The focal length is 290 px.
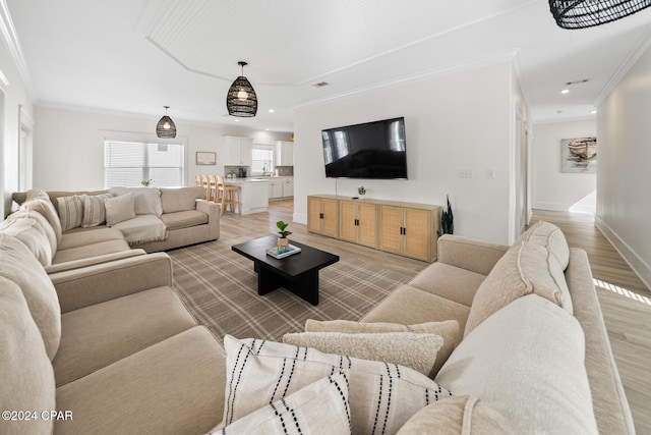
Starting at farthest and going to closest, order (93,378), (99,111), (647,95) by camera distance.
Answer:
(99,111) > (647,95) > (93,378)

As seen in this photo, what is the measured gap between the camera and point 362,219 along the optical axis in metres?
4.44

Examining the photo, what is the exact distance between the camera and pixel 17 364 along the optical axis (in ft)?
2.31

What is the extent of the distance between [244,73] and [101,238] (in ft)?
9.13

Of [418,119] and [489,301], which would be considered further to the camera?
[418,119]

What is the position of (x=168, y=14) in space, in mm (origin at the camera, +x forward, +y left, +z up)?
(2555, 1408, 1814)

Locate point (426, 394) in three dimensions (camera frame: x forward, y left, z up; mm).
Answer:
(582, -207, -361)

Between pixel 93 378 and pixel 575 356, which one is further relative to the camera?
pixel 93 378

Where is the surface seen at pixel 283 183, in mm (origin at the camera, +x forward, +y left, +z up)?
(10305, 1526, 1213)

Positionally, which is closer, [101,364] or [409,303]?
[101,364]

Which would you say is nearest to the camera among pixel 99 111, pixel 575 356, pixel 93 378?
pixel 575 356

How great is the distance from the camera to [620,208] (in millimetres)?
4000

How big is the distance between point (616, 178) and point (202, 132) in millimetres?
8856

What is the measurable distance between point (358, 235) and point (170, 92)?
410cm

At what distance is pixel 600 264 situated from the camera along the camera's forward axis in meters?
3.58

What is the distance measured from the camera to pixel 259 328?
2158 mm

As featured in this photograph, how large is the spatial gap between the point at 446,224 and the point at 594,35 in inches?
95.6

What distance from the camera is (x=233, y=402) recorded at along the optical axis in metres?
0.60

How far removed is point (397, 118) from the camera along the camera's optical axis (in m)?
4.09

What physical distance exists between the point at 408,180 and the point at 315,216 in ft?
5.73

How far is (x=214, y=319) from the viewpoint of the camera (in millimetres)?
2295

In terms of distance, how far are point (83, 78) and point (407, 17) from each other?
4765mm

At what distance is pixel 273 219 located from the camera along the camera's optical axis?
6660 mm
